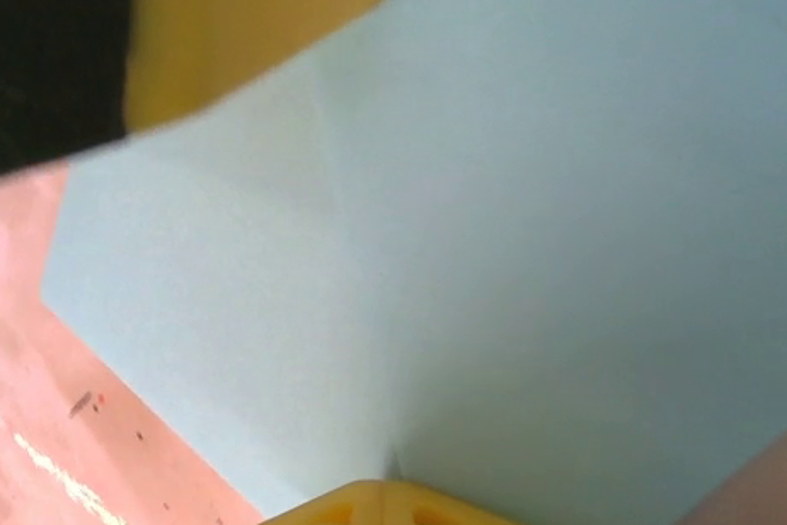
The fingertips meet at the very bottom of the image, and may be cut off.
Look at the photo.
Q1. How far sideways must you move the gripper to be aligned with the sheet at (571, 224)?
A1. Right: 0.019 m.

